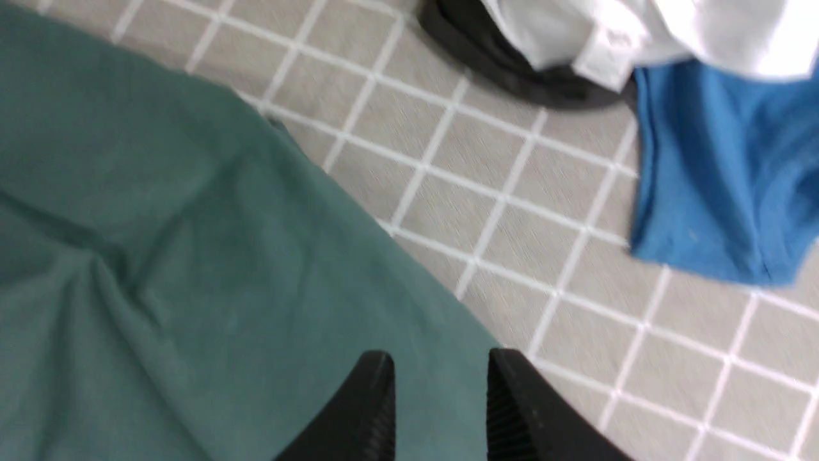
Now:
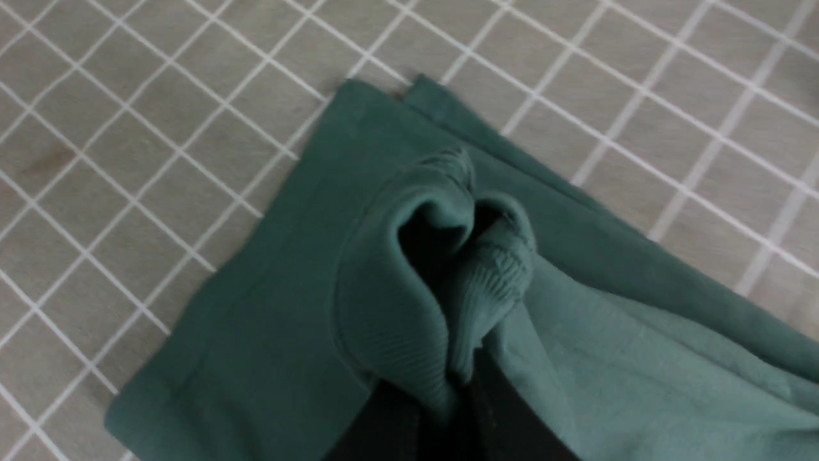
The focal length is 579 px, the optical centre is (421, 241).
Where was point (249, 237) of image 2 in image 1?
out of view
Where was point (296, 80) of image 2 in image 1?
out of view
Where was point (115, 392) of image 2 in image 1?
out of view
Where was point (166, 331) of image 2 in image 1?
out of view
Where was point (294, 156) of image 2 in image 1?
out of view
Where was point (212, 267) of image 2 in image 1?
out of view
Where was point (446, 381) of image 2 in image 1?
on the gripper
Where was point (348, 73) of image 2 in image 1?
out of view
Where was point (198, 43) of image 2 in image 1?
out of view
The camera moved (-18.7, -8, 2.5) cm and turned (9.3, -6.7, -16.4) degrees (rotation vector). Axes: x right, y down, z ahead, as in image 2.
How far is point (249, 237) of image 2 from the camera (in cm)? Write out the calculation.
Same point in image 1: out of view, so can't triangulate
Depth by eye ≈ 33.2 cm
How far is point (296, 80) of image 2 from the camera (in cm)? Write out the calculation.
Same point in image 1: out of view, so can't triangulate
Depth by eye ≈ 36.7 cm
